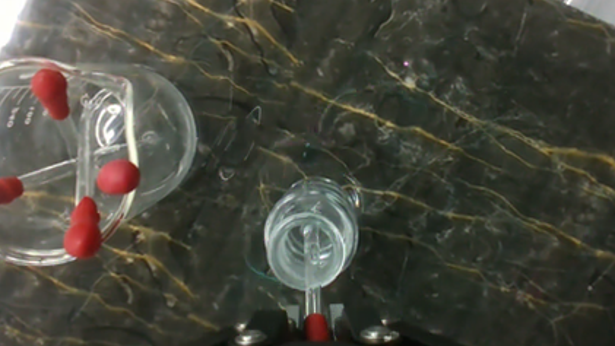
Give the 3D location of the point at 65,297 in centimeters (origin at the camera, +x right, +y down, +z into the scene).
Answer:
(-14.1, 7.2, 39.5)

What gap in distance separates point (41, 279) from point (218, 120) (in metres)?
0.141

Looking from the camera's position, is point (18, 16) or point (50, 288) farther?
point (50, 288)

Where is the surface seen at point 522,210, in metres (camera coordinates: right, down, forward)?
(0.118, 0.021, 0.362)

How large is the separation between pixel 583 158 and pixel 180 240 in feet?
0.750

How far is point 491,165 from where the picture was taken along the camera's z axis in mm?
359

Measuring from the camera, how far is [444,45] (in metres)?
0.351

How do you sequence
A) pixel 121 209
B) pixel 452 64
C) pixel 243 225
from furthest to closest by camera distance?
pixel 243 225, pixel 452 64, pixel 121 209

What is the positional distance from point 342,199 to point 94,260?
0.155 m

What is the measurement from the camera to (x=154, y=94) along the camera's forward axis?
0.366m

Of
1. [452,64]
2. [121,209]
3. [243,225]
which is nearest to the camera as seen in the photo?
[121,209]

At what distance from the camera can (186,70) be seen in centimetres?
36.6

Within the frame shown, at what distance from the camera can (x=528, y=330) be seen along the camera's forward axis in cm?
37.2

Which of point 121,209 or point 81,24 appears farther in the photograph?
point 81,24

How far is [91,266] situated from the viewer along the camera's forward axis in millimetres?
390

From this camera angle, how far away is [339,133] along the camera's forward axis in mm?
364

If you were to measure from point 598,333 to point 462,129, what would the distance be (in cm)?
13.7

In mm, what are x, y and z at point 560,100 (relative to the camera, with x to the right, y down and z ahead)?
(136, -39, 350)

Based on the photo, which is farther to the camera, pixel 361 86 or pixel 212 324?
pixel 212 324

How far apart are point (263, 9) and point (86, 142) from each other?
116 mm

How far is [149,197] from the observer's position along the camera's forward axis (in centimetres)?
37.8

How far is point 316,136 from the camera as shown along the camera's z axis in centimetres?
36.6

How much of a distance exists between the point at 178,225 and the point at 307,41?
0.419ft
